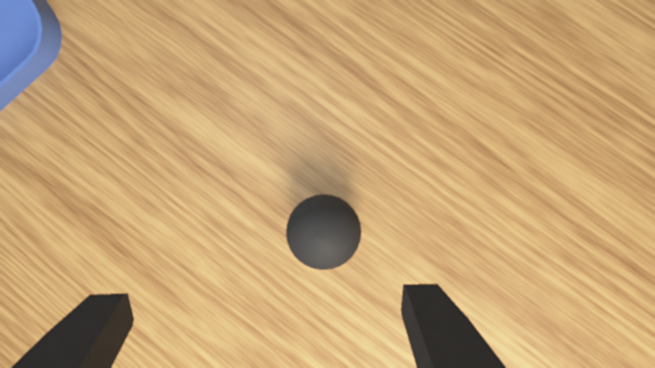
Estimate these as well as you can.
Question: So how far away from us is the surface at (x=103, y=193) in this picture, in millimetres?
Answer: The camera is 268 mm from the surface at (x=103, y=193).

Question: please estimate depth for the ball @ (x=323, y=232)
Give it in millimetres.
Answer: Roughly 204 mm from the viewpoint.

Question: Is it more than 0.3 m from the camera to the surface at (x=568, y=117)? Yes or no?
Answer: no

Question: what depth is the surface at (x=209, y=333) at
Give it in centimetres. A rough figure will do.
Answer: The surface at (x=209, y=333) sits about 26 cm away.

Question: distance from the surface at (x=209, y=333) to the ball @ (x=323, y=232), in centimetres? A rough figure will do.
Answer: roughly 11 cm

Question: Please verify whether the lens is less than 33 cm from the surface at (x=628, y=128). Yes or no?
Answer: yes

